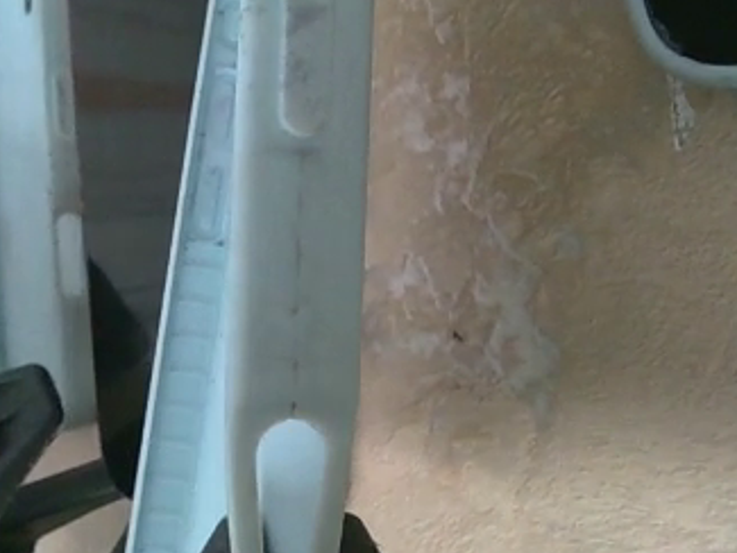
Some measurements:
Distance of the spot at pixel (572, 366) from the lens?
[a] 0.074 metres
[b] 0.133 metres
[b] 0.133 metres
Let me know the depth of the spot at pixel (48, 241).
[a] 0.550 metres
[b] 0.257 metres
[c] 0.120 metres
[b] 0.257 metres
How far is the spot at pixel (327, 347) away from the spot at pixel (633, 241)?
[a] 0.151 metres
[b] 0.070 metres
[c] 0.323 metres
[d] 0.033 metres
[b] 0.070 metres
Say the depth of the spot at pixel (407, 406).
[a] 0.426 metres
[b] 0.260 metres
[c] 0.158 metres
[c] 0.158 metres
